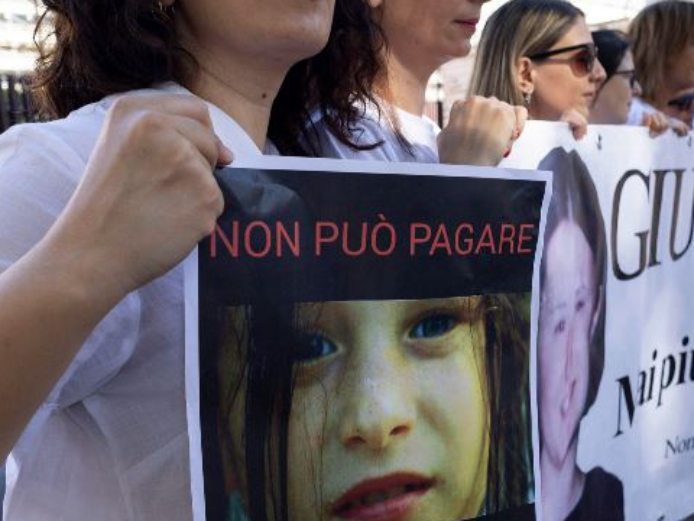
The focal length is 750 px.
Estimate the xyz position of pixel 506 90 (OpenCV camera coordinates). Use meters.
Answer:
(0.53, -0.56, 2.43)

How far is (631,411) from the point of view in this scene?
2014 millimetres

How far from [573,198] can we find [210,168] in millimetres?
1300

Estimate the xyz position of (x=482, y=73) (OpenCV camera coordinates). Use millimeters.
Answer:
(461, -633, 2518)

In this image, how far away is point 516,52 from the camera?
242 centimetres

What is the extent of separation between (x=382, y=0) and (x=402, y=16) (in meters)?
0.06

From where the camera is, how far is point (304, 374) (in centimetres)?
82

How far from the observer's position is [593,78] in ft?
7.83

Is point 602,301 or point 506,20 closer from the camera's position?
point 602,301

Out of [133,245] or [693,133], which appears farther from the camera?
[693,133]

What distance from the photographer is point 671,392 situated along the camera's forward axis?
7.17 ft

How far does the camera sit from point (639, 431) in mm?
2058

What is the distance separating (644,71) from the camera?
3459 mm

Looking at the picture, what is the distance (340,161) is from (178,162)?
196 mm

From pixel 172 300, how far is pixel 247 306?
7 centimetres

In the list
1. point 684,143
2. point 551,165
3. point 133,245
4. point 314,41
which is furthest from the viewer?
point 684,143

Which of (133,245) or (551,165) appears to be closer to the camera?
(133,245)

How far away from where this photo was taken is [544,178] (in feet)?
3.42

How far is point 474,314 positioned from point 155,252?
0.46 metres

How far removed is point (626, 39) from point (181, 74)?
2.59 metres

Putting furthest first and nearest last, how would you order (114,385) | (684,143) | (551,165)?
(684,143), (551,165), (114,385)

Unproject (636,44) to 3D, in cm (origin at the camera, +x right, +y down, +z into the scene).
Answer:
(139, -104, 349)

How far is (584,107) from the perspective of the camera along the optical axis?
2407 mm
